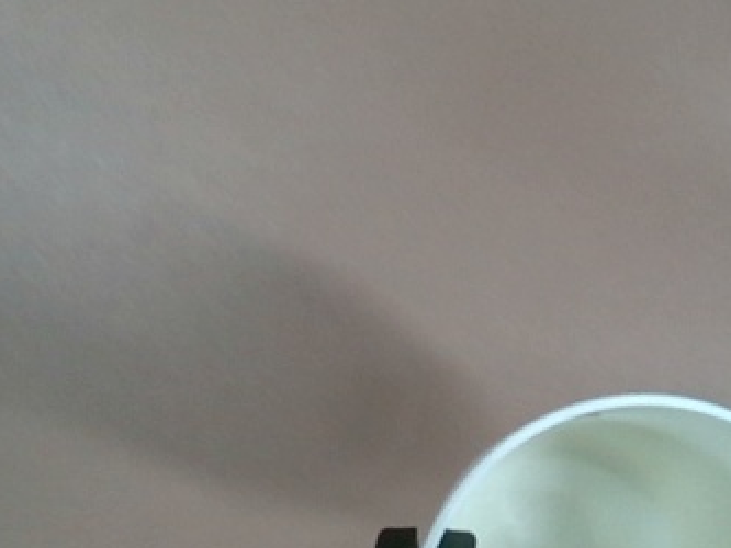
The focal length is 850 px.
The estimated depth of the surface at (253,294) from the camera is 0.28 meters.
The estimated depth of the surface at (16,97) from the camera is 0.28 meters.
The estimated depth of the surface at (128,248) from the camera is 0.28 meters.
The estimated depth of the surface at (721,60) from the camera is 0.28 meters.
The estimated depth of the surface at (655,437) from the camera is 0.18 meters.
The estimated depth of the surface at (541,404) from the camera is 0.28 meters.
